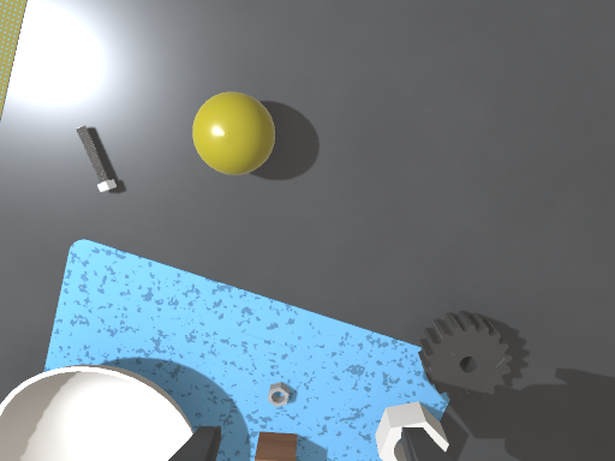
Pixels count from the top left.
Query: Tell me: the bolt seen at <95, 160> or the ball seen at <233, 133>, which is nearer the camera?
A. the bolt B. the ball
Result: B. the ball
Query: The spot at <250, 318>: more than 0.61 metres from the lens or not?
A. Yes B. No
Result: B. No
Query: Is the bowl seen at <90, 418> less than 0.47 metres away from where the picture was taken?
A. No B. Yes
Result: B. Yes
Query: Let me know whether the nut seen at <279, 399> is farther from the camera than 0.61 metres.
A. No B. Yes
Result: A. No
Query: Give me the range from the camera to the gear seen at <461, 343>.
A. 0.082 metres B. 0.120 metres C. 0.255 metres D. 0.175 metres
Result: C. 0.255 metres
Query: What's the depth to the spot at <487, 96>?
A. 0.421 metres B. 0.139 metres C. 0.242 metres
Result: C. 0.242 metres
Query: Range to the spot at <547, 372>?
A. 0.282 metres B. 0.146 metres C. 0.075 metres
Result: A. 0.282 metres
